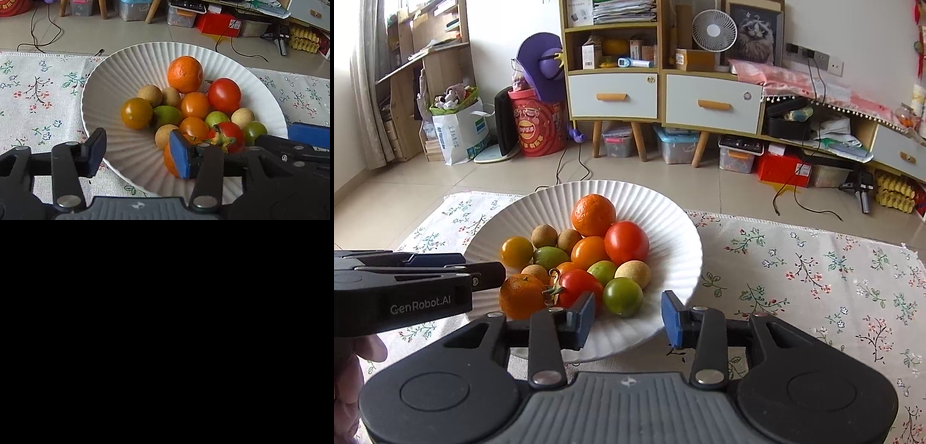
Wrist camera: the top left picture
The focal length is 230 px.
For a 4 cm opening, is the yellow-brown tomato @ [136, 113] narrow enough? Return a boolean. true
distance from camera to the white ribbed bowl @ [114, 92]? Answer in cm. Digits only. 23.2
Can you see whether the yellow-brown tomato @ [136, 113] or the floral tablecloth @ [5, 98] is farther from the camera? floral tablecloth
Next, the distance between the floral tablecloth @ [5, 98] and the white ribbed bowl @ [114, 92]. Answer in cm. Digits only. 13.1
